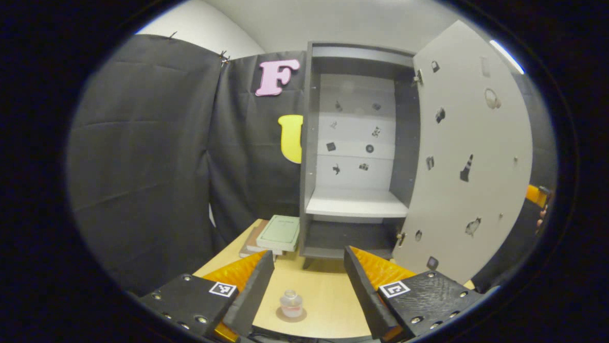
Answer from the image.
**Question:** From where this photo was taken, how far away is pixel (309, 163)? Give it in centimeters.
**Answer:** Maybe 51.7 cm.

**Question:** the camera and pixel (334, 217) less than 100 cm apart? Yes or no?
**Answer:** yes

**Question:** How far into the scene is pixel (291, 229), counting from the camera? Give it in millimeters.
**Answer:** I'd say 760 mm.

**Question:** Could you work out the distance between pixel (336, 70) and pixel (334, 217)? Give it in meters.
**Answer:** I'd say 0.810 m.

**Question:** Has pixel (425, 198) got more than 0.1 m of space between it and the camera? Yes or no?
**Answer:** yes

